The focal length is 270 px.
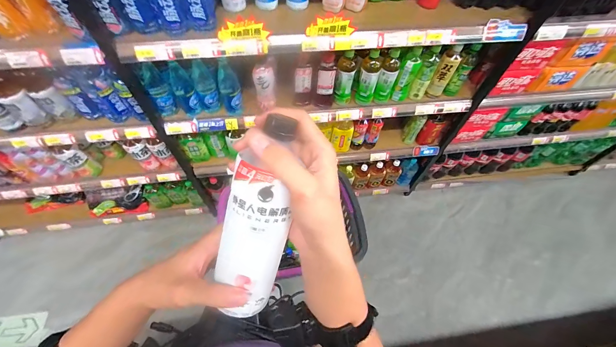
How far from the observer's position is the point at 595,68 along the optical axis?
3.461ft

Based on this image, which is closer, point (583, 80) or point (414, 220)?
point (583, 80)

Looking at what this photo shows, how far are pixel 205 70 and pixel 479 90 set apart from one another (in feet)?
3.305

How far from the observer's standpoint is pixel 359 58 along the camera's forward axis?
0.942 m

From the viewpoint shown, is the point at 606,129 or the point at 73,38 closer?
the point at 73,38

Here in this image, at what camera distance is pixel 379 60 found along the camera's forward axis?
0.894m

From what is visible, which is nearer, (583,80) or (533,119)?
(583,80)

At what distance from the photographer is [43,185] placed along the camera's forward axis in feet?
3.748

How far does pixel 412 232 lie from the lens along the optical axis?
1.730 m

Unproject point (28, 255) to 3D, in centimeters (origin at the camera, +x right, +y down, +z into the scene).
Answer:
(-151.6, 44.6, 146.6)

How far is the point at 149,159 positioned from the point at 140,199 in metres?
0.458

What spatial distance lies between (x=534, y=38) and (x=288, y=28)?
76.0cm

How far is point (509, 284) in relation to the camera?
1.534m

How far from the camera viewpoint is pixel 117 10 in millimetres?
648

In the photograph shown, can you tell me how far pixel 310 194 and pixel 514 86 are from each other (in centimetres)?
119.3

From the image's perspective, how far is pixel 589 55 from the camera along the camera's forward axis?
3.185ft

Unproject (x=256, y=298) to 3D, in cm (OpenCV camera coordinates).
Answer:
(-5.4, 13.2, 28.4)

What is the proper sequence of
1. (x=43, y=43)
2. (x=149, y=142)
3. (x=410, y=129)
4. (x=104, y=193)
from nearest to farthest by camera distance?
1. (x=43, y=43)
2. (x=149, y=142)
3. (x=410, y=129)
4. (x=104, y=193)

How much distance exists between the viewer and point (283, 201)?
24.1 centimetres

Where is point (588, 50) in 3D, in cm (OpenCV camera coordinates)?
(98.9, -43.2, 95.4)

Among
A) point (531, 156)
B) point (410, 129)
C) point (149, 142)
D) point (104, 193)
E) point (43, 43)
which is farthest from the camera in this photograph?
point (531, 156)

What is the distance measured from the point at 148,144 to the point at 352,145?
0.852 metres

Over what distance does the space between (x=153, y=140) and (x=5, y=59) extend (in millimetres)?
434
